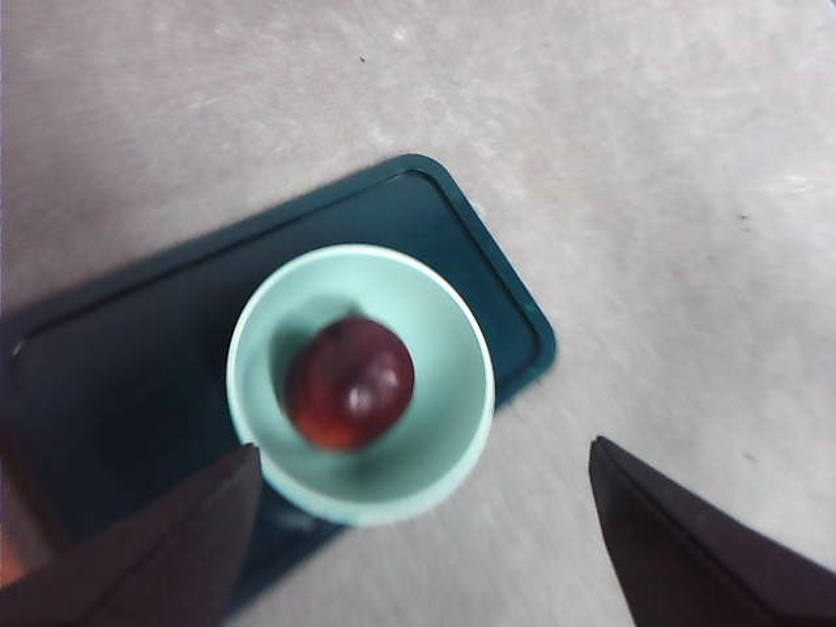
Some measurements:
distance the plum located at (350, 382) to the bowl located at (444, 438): 57 mm
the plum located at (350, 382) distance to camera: 264 mm
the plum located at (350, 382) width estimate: 62 mm
